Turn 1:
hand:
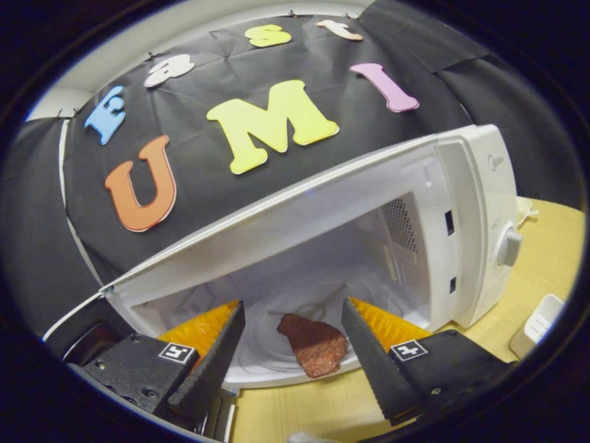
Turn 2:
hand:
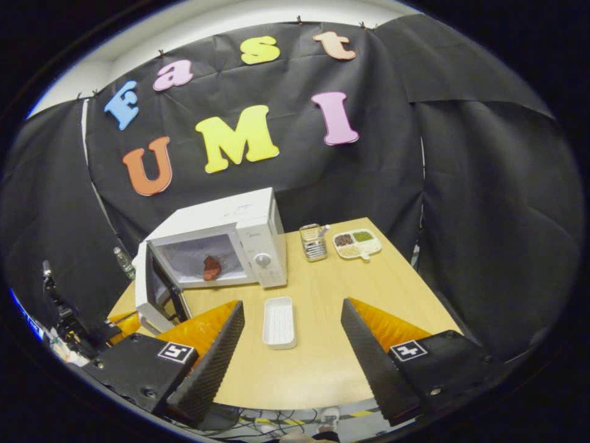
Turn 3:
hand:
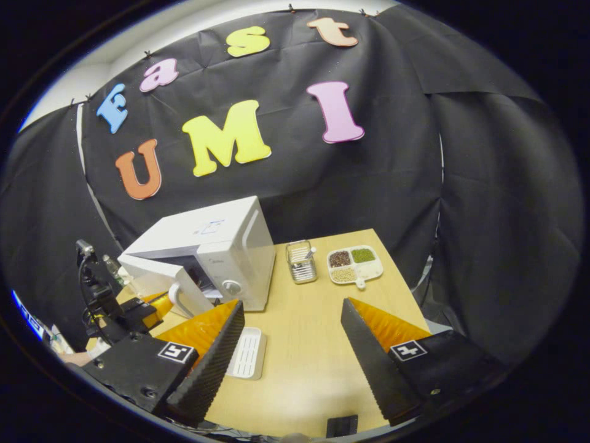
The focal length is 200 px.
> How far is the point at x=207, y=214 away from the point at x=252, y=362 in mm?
476 mm.
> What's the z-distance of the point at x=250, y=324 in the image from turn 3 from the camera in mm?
434 mm.
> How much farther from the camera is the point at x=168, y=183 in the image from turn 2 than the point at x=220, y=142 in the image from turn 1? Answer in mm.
309 mm.
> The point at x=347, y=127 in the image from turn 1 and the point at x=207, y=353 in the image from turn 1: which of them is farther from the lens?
The point at x=347, y=127 in the image from turn 1.
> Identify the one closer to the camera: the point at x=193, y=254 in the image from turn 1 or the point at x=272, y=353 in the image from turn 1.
The point at x=193, y=254 in the image from turn 1.
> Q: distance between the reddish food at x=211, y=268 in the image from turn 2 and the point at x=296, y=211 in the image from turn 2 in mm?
518 mm.
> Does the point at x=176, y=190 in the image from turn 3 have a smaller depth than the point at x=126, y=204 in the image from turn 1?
No.
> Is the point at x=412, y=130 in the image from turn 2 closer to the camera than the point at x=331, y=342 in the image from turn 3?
No.
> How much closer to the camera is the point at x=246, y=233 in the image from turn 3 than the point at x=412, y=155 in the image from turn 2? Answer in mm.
401 mm.
